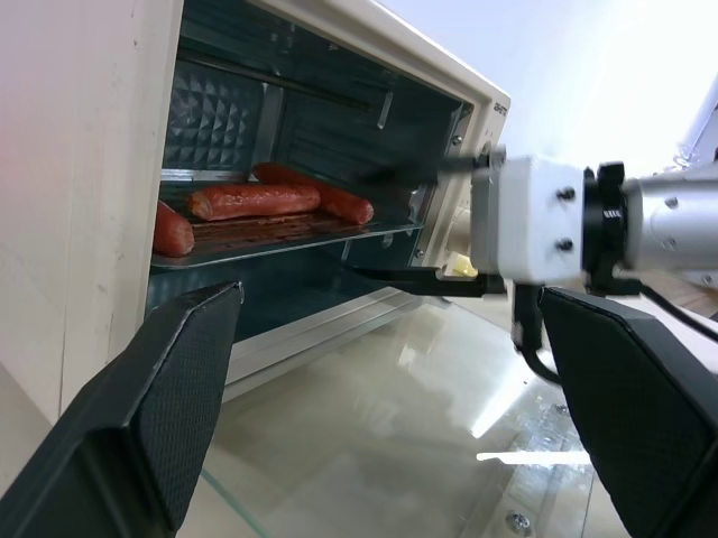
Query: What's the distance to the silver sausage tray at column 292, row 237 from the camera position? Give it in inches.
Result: 11.5 inches
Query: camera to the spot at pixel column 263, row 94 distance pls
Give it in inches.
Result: 16.1 inches
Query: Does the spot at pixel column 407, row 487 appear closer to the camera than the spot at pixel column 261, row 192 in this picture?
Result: yes
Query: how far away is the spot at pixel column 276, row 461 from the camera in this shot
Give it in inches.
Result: 8.5 inches
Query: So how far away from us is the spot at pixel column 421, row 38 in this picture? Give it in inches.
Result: 8.7 inches
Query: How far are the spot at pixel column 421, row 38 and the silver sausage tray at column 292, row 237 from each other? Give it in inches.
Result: 5.5 inches
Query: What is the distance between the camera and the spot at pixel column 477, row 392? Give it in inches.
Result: 12.5 inches
